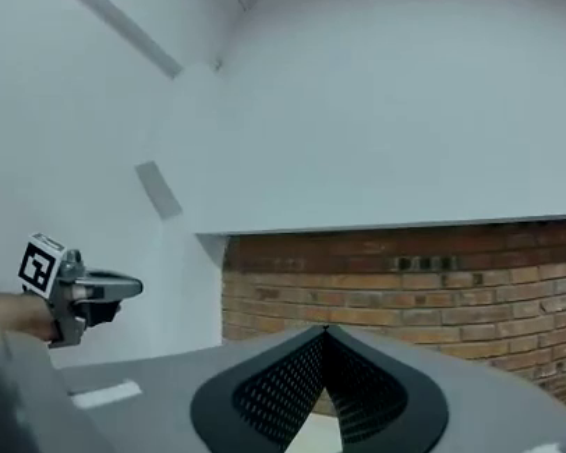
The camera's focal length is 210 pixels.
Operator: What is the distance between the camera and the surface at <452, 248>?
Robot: Around 528 millimeters.
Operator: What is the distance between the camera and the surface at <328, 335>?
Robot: Around 95 millimeters.
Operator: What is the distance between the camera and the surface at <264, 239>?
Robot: Around 857 millimeters.
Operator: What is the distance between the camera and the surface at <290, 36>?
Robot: Around 850 millimeters.
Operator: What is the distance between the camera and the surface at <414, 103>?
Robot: Around 521 millimeters.
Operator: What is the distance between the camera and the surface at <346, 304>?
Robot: Around 659 millimeters.
